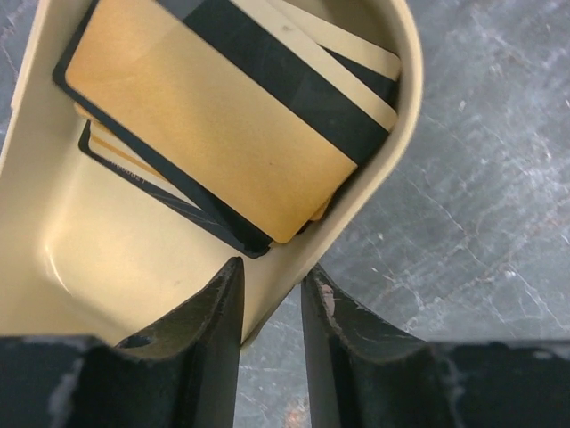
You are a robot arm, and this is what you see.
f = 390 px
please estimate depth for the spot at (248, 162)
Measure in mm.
approximately 117 mm
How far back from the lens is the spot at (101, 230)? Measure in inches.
approximately 7 in
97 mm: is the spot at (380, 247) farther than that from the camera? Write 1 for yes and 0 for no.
1
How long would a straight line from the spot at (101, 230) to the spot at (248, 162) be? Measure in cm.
approximately 9 cm
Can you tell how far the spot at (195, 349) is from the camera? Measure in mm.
approximately 64 mm
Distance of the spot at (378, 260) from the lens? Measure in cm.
approximately 16 cm
